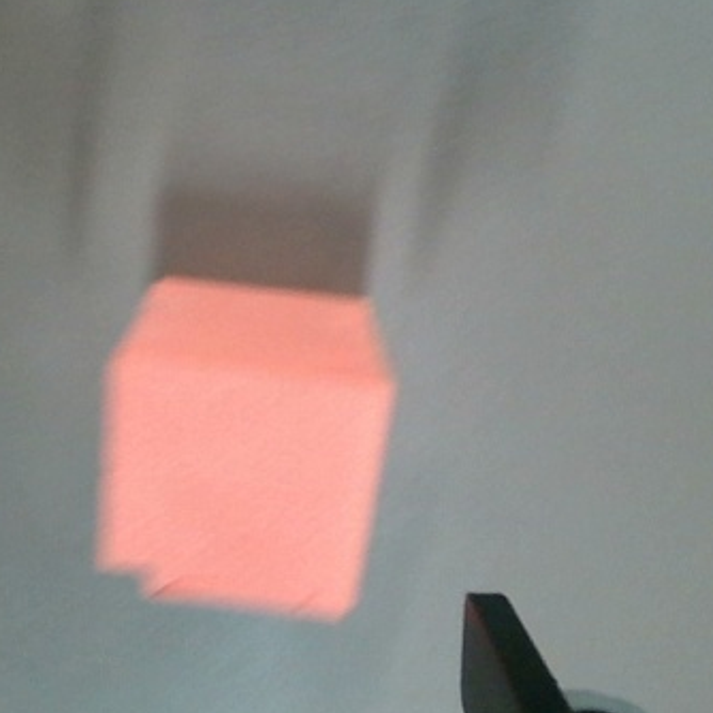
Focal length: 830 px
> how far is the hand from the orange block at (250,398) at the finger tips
approximately 4.9 centimetres
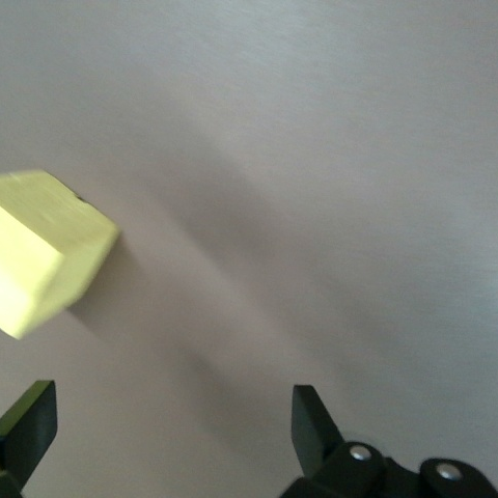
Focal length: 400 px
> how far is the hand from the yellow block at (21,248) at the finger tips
approximately 10.3 centimetres
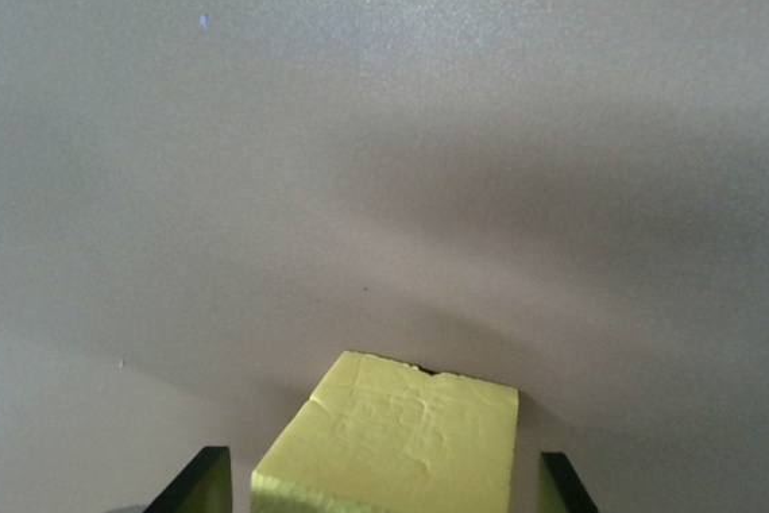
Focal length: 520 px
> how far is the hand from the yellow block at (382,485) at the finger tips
approximately 4.4 centimetres
